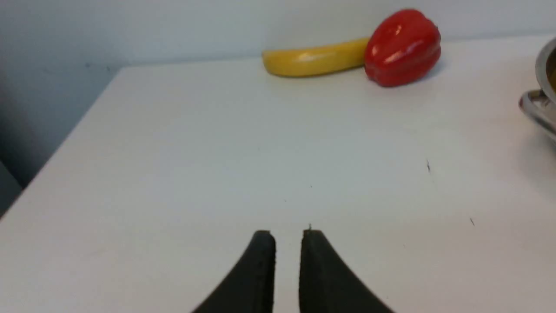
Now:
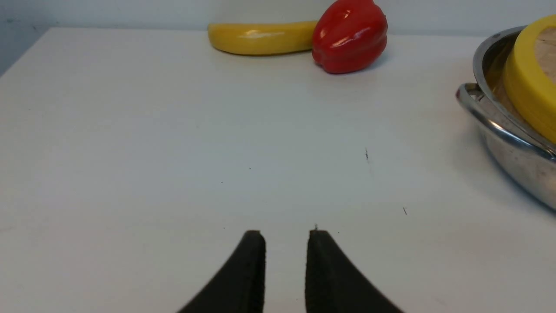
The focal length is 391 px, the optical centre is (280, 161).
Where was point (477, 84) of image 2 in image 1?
[541, 90]
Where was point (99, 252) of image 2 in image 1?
[182, 273]
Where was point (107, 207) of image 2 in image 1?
[185, 230]
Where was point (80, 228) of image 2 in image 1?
[163, 251]
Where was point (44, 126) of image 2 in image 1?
[126, 159]
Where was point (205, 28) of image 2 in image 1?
[259, 54]
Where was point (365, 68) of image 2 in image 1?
[420, 78]
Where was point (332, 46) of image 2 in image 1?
[385, 61]
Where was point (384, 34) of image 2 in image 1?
[437, 45]
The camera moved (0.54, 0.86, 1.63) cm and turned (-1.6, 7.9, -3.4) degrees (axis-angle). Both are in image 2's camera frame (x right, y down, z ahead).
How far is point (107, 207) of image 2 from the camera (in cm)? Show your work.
In image 1: (185, 230)
Lens distortion: small
With the camera's turn undone = (185, 230) rotated by (1.6, -7.9, 3.4) degrees = (122, 214)
Disparity in x = 122 − 107 = 15 px
Pixels from centre = 122 − 280 = -158 px
Depth = (focal length × move right − pixels from centre × move ahead) / disparity = (391 × 0.54 − (-158) × 1.63) / 15 = (211.14 − (-257.54)) / 15 = 468.68 / 15 = 31.2 cm
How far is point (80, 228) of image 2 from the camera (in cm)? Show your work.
In image 1: (163, 251)
Lens distortion: small
With the camera's turn undone = (163, 251) rotated by (1.6, -7.9, 3.4) degrees = (97, 235)
Disparity in x = 97 − 80 = 17 px
Pixels from centre = 97 − 280 = -183 px
Depth = (focal length × move right − pixels from centre × move ahead) / disparity = (391 × 0.54 − (-183) × 1.63) / 17 = (211.14 − (-298.29)) / 17 = 509.43 / 17 = 30.0 cm
